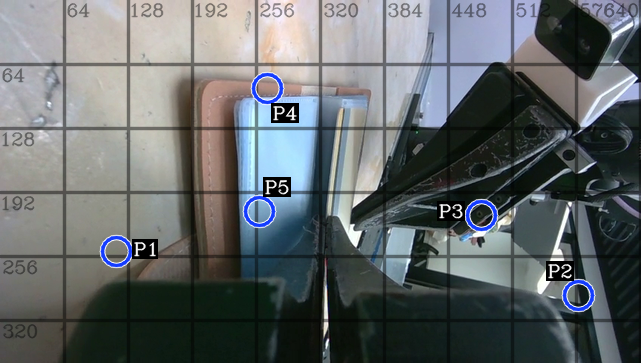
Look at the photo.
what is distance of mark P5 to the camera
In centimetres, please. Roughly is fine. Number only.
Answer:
10
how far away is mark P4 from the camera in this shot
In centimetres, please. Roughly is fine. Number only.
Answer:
11
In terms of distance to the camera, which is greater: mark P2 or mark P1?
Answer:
mark P2
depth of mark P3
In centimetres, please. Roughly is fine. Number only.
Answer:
22
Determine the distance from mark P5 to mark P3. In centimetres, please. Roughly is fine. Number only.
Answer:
17
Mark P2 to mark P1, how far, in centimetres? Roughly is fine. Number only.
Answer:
525
